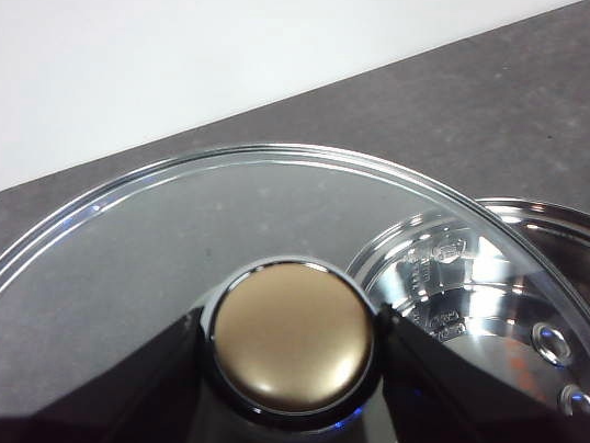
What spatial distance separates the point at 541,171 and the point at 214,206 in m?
0.543

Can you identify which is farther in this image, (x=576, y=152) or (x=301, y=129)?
(x=301, y=129)

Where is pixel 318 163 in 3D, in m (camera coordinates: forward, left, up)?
(0.206, -0.010, 0.024)

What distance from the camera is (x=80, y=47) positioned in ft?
2.338

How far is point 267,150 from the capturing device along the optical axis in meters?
0.202

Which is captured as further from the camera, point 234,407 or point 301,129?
point 301,129

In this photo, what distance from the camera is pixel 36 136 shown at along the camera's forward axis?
78.1 centimetres

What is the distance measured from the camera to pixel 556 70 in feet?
2.513

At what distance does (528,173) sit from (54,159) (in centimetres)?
70.8

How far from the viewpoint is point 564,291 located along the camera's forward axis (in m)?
0.180

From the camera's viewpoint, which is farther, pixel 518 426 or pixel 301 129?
pixel 301 129

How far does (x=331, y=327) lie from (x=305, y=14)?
73.8 cm

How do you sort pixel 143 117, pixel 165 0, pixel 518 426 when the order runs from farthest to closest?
pixel 143 117
pixel 165 0
pixel 518 426

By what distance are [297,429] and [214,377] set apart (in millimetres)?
21

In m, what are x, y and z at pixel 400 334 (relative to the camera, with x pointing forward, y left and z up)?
(0.110, -0.023, -0.025)

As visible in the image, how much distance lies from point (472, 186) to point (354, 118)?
0.236 metres

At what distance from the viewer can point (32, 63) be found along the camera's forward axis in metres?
0.709

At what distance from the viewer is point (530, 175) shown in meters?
0.622

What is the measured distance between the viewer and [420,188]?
0.204 m

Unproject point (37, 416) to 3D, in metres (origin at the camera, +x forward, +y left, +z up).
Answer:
(0.075, 0.039, -0.029)

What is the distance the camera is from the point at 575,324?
0.576ft

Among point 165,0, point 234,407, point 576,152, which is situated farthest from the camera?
point 165,0

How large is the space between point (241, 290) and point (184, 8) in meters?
0.693
